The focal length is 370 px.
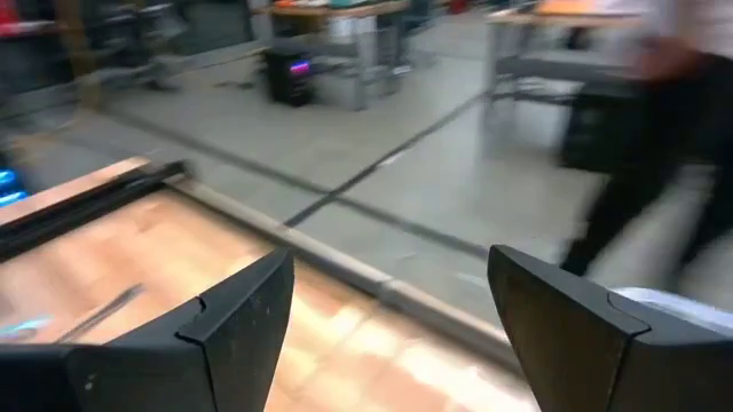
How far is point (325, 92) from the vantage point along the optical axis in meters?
3.77

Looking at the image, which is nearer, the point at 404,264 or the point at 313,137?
the point at 404,264

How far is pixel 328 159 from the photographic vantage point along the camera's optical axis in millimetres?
2647

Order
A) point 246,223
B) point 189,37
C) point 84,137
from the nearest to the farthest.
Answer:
point 246,223 < point 84,137 < point 189,37

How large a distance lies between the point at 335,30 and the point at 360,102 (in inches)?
27.62

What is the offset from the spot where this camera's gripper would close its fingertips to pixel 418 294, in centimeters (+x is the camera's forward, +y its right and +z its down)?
(31.8, 5.1, 8.6)

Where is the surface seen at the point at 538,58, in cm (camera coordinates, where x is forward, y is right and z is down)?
(255.2, 119.7, -99.4)

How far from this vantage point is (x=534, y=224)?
194.5 cm

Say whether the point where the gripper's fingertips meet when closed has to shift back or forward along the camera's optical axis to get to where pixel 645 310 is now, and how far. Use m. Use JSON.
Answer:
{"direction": "back", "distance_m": 0.042}

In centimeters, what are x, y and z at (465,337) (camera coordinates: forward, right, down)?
(38.2, 10.3, 13.8)

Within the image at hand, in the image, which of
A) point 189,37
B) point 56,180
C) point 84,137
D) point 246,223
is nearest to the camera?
point 246,223

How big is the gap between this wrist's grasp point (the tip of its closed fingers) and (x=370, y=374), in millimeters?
293

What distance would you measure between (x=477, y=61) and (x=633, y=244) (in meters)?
3.40

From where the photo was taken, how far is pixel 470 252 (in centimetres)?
178.5

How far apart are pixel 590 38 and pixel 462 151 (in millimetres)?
1267

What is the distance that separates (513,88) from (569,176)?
3.294 ft

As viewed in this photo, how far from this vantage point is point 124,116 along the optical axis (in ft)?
11.58

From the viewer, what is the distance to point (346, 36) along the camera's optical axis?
11.095 feet

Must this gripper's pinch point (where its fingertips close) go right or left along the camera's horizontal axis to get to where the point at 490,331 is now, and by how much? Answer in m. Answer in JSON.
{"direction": "right", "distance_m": 0.118}

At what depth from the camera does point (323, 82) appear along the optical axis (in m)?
3.74

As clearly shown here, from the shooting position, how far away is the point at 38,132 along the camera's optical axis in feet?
10.48

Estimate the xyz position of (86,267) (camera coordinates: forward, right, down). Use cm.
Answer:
(50.8, -38.3, 8.8)

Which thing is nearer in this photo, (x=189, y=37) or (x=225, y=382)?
(x=225, y=382)

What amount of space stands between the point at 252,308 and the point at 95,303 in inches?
19.55

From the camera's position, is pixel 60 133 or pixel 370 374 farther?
pixel 60 133

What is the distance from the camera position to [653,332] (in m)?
0.06

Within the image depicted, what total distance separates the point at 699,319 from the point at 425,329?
0.765 ft
